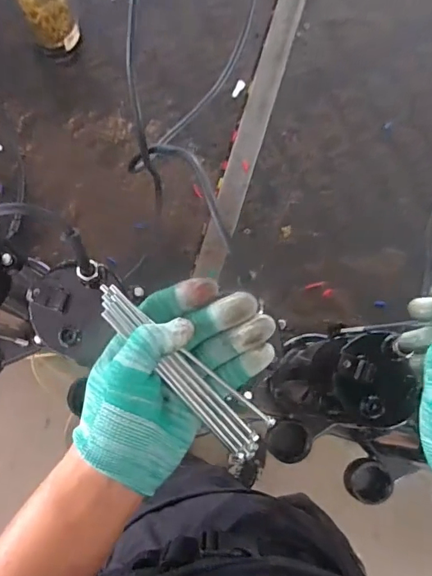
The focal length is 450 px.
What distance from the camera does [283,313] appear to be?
0.646 metres

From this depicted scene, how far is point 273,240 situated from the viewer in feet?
2.154

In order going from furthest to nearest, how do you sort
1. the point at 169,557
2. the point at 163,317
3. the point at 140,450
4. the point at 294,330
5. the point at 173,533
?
the point at 294,330 > the point at 173,533 > the point at 169,557 > the point at 163,317 > the point at 140,450

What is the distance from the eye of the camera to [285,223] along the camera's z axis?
657 mm

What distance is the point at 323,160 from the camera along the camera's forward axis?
674mm

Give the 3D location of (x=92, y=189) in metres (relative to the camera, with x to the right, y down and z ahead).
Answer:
(-0.171, -0.127, 0.644)

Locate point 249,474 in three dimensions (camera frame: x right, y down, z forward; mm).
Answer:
(96, 545, 1226)

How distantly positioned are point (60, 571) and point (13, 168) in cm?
52.8

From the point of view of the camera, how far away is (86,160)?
651 mm

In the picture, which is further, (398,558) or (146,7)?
(398,558)

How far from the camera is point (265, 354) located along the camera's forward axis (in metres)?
0.324

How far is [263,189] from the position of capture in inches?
26.04

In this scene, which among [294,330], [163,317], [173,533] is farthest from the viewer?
[294,330]

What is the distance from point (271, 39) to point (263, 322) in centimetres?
52.6

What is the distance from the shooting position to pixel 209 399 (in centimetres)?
33.2

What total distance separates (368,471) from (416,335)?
341mm

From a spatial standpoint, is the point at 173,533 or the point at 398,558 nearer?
the point at 173,533

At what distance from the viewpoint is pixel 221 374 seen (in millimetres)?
330

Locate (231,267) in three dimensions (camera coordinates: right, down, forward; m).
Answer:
(0.020, -0.022, 0.642)

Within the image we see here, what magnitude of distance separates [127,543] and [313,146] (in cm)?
56.7

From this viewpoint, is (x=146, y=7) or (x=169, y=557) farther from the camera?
(x=146, y=7)

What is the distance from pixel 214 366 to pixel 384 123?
1.694ft

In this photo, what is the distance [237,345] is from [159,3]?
1.996 feet
